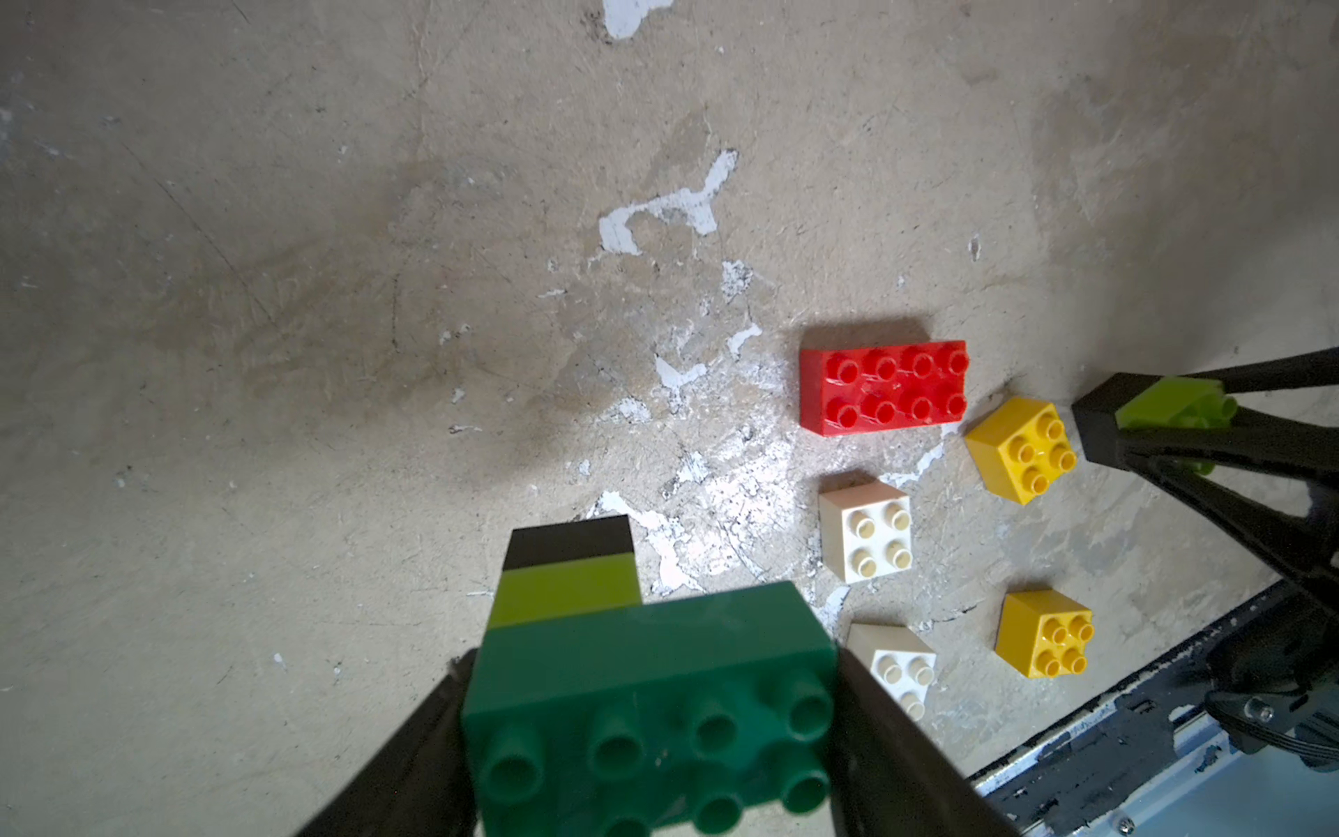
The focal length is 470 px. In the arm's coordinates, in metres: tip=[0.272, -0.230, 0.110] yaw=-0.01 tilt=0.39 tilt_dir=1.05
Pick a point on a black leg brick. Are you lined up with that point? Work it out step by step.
Black leg brick: at (568, 546)
Going straight down, the gripper lands at: (664, 676)
Offset right in the picture ≈ -0.019 m
Offset up in the picture ≈ 0.015 m
Picture right, in the arm's axes = (cos(yaw), sin(yaw)) = (cos(-0.01), sin(-0.01)) = (1.000, -0.010)
Picture up, in the arm's axes = (-sin(yaw), cos(yaw)) = (0.010, 1.000)
Move = offset right × picture right + offset up × picture up = -0.019 × (1.000, -0.010) + 0.015 × (0.010, 1.000) = (-0.019, 0.015) m
New position = tip + move = (0.272, -0.230) + (-0.019, 0.015) = (0.253, -0.215) m
Distance to move = √((-0.019)² + 0.015²) = 0.024 m
Lined up (within 0.02 m)? 0.024 ≥ 0.02, so no
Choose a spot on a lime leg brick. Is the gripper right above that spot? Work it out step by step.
Lime leg brick: at (566, 601)
Going straight down, the gripper lands at: (664, 676)
Offset right in the picture ≈ -0.019 m
Offset up in the picture ≈ 0.013 m
Picture right, in the arm's axes = (cos(yaw), sin(yaw)) = (cos(-0.01), sin(-0.01)) = (1.000, -0.010)
Picture up, in the arm's axes = (-sin(yaw), cos(yaw)) = (0.010, 1.000)
Move = offset right × picture right + offset up × picture up = -0.019 × (1.000, -0.010) + 0.013 × (0.010, 1.000) = (-0.019, 0.013) m
New position = tip + move = (0.272, -0.230) + (-0.019, 0.013) = (0.253, -0.217) m
Distance to move = √((-0.019)² + 0.013²) = 0.023 m
Lined up (within 0.02 m)? 0.023 ≥ 0.02, so no
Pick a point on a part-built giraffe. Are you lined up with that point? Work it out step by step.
Part-built giraffe: at (623, 651)
Going straight down, the gripper lands at: (664, 676)
Offset right in the picture ≈ -0.009 m
Offset up in the picture ≈ 0.012 m
Picture right, in the arm's axes = (cos(yaw), sin(yaw)) = (cos(-0.01), sin(-0.01)) = (1.000, -0.010)
Picture up, in the arm's axes = (-sin(yaw), cos(yaw)) = (0.010, 1.000)
Move = offset right × picture right + offset up × picture up = -0.009 × (1.000, -0.010) + 0.012 × (0.010, 1.000) = (-0.009, 0.012) m
New position = tip + move = (0.272, -0.230) + (-0.009, 0.012) = (0.263, -0.218) m
Distance to move = √((-0.009)² + 0.012²) = 0.015 m
Lined up (within 0.02 m)? 0.015 < 0.02, so yes
